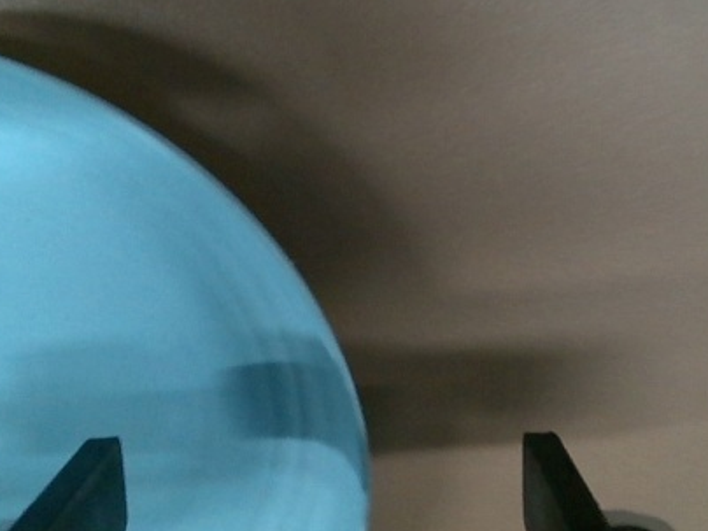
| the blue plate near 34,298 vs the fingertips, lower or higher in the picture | Higher. |
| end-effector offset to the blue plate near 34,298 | 3 inches left, 1 inch up, 0 inches forward. |
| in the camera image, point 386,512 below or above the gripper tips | Below. |
